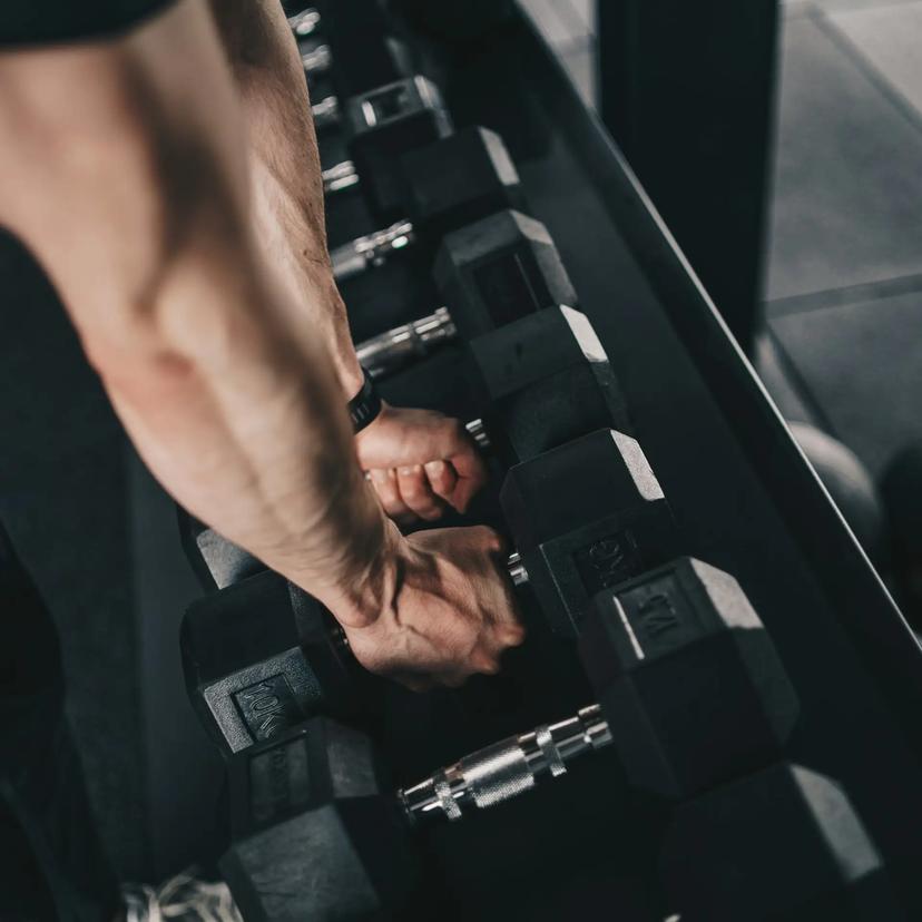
will need to grip the chrome dumbbell handle located at [507, 767], how wide is it

3.0cm.

Before I do anything, I need to know how wide the dumbbell head located at [687, 679] is.

10.6cm.

Longest visible extent of the chrome dumbbell handle located at [507, 767]?

11.6cm.

Please compute the straight-line distance between the black wristwatch located at [364, 404] and the dumbbell located at [305, 640].

17.9cm.

